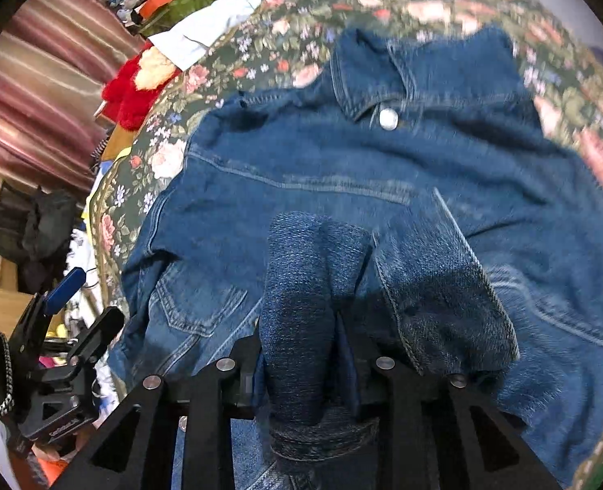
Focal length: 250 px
**Quick one: the blue denim jacket at (302,160) or the spot at pixel (149,184), which is farther out from the camera? Answer in JSON.**
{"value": "spot at pixel (149,184)"}

**Given 0.8m, is the spot at pixel (107,158) nearer the camera than that? Answer in JSON.**
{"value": true}

**For this image, determine the depth of the spot at pixel (479,403). Give it in meters. Round it. Answer in JSON.**
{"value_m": 0.05}

**What distance is the spot at pixel (318,61) from the camera at? Give it in meters. Round it. Answer in JSON.**
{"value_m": 0.25}

**Estimate how far the spot at pixel (103,251) lies from the blue denim jacket at (302,160) in the physical scene. Give it in meters. Round it. Answer in JSON.**
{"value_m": 0.33}

**Give me the range from the camera to the spot at pixel (391,116). Give it in meters. Round it. Answer in JSON.**
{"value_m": 0.19}

**Would you say the spot at pixel (145,322) lies more than 0.4m from where the camera is? Answer in JSON.**
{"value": false}

**The spot at pixel (103,251): more than 0.6m from the lens or not? Answer in JSON.**
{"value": false}

